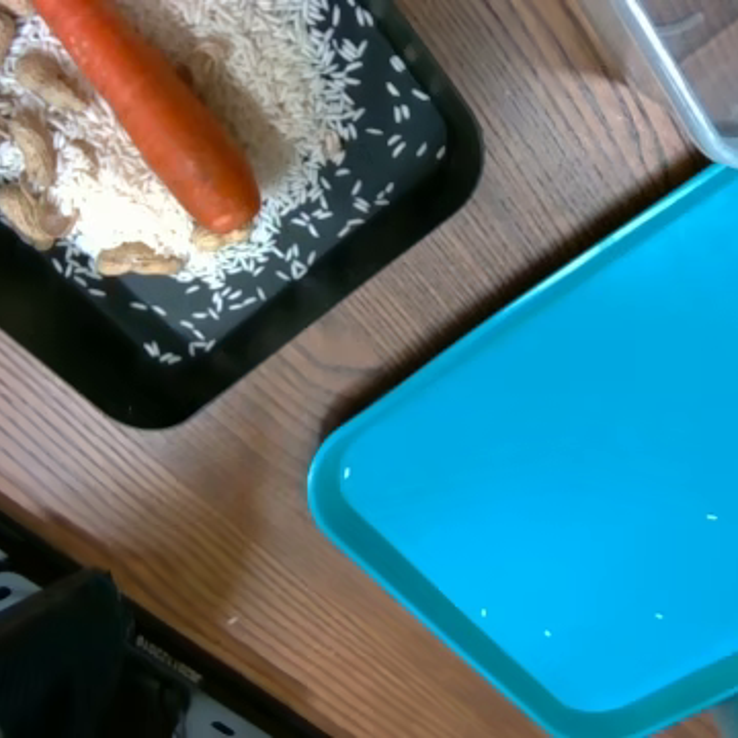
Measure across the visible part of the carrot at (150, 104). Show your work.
Real size ≈ 2.5 cm
Opposite edges: (126, 125), (181, 80)
Apparent size = √((181 − 126)² + (125 − 80)²) = 71 px
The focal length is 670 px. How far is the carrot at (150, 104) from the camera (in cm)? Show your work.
Distance from the camera = focal length × real size / apparent size = 670 × 2.5 / 71 = 23.6 cm
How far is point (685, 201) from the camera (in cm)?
27.7
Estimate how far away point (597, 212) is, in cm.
28.4
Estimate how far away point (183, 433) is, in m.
0.323
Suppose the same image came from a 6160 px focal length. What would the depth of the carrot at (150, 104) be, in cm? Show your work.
Distance from the camera = focal length × real size / apparent size = 6160 × 2.5 / 71 = 216.9 cm
